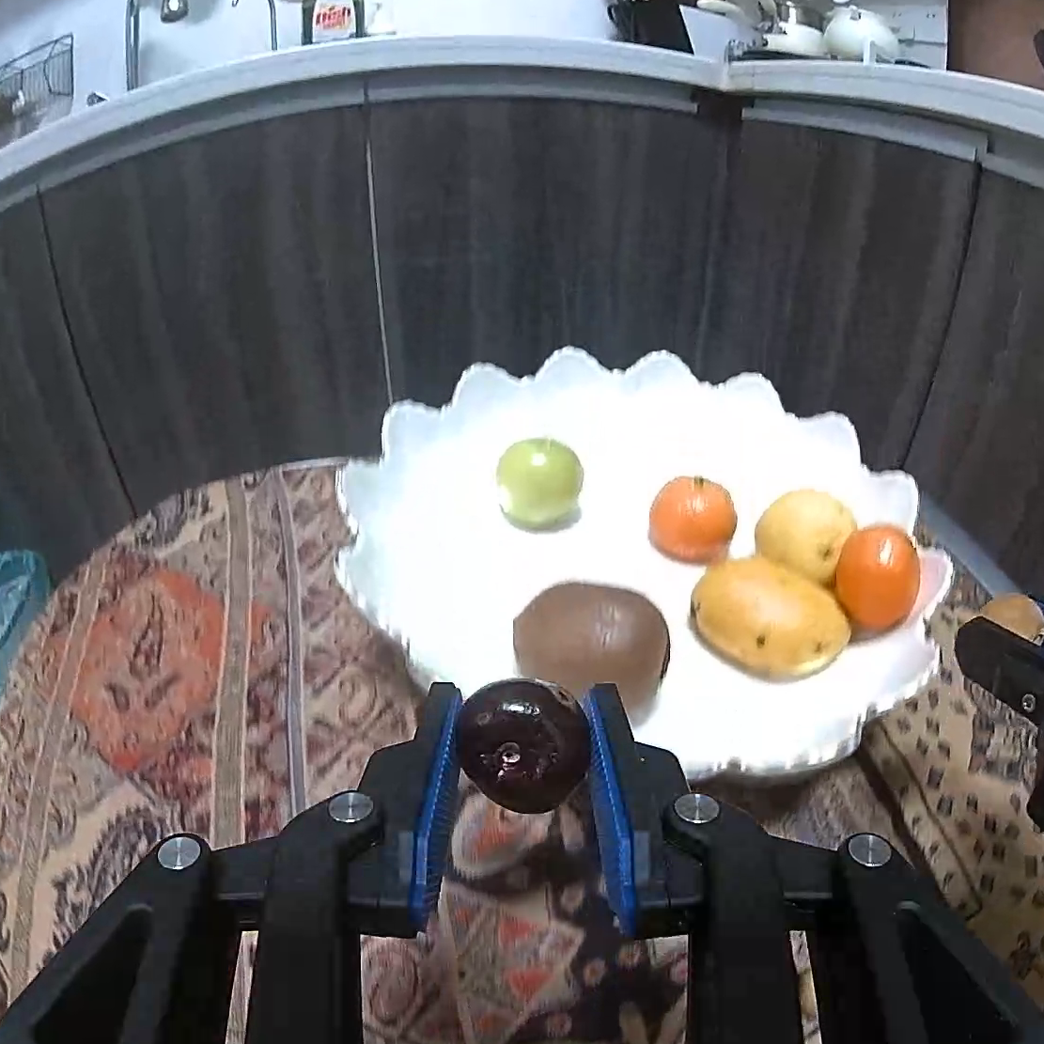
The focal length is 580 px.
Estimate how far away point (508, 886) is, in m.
0.181
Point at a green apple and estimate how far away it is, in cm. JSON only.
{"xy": [538, 483], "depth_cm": 29.6}
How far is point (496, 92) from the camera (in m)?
0.488
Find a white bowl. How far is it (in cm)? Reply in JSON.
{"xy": [427, 440], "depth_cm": 30.7}
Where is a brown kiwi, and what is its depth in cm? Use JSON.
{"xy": [592, 641], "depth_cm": 20.3}
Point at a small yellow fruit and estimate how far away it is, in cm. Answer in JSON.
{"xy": [803, 534], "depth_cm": 24.7}
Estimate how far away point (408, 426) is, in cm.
29.9
